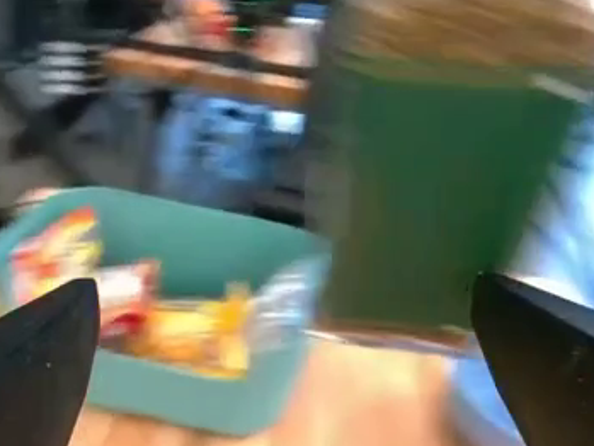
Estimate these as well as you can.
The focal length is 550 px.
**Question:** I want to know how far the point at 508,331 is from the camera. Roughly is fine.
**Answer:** 11 centimeters.

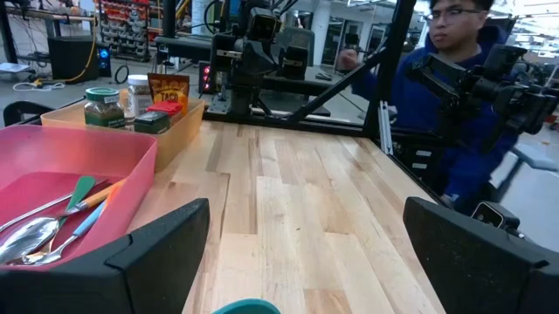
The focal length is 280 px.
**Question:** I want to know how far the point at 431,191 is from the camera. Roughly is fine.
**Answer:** 53 centimeters.

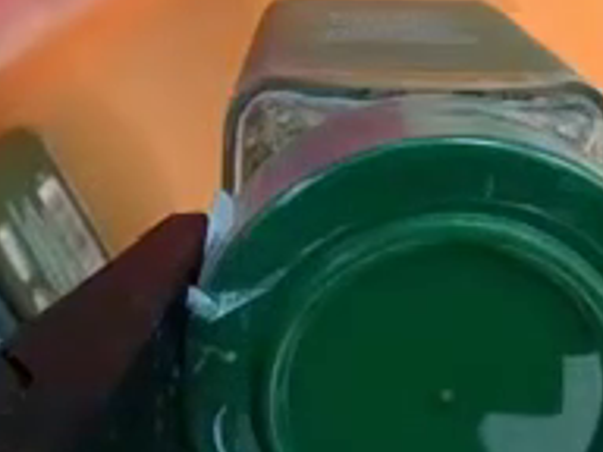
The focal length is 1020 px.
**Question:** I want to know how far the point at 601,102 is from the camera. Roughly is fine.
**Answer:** 11 centimeters.

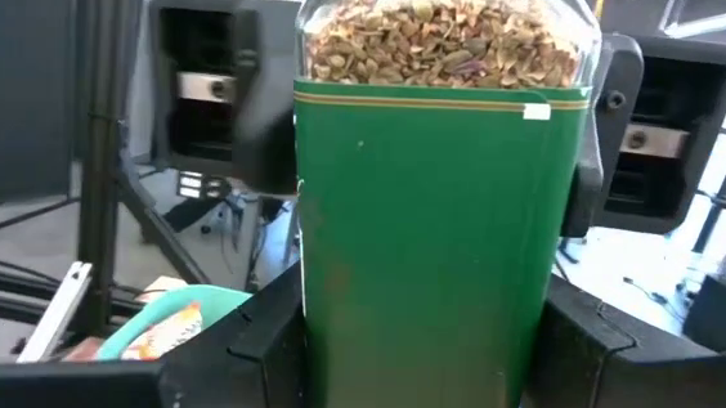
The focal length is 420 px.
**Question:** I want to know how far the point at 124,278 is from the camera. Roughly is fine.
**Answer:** 61 centimeters.

